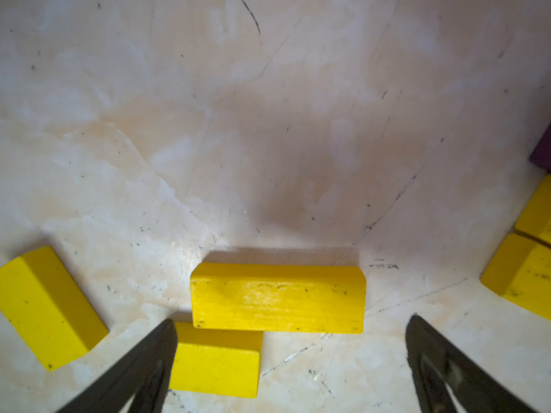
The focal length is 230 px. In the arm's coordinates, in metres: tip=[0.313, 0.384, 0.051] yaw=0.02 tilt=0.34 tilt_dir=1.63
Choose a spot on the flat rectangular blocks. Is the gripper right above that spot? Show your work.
Flat rectangular blocks: pixel (277, 298)
Going straight down, the gripper lands at: (286, 302)
Error right in the picture ≈ -0.004 m
Error up in the picture ≈ 0.001 m
Picture right, in the arm's axes = (cos(yaw), sin(yaw)) = (cos(0.02), sin(0.02)) = (1.000, 0.020)
Picture up, in the arm's axes = (-sin(yaw), cos(yaw)) = (-0.020, 1.000)
Move = error right · picture right + error up · picture up = -0.004 · (1.000, 0.020) + 0.001 · (-0.020, 1.000) = (-0.004, 0.001) m
Target = tip + move = (0.313, 0.384) + (-0.004, 0.001) = (0.309, 0.385) m
Distance to move = √((-0.004)² + 0.001²) = 0.004 m
Lined up (within 0.02 m)? 0.004 < 0.02, so yes
